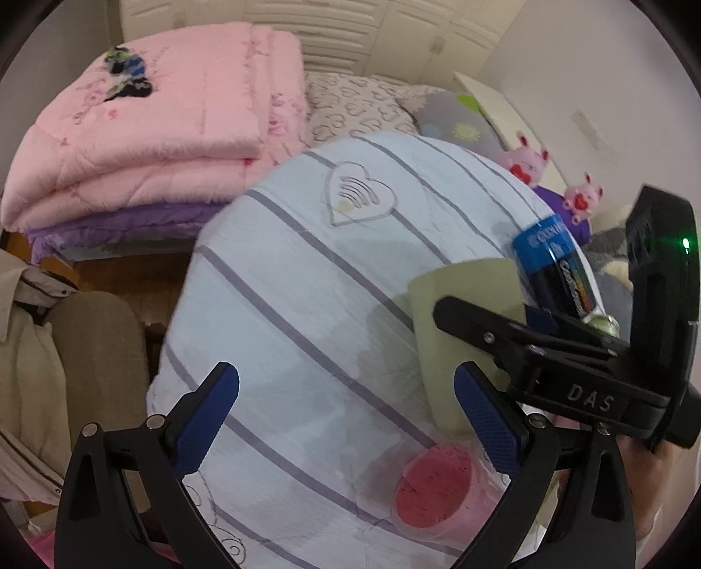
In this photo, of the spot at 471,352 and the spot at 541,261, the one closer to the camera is the spot at 471,352.
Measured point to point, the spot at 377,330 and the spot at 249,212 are 127 mm apart.
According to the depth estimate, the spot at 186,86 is 448 mm from the camera.
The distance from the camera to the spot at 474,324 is 115 mm.
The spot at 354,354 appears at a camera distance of 172 mm.
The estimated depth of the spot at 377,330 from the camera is 181 mm.
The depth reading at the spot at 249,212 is 189 mm.
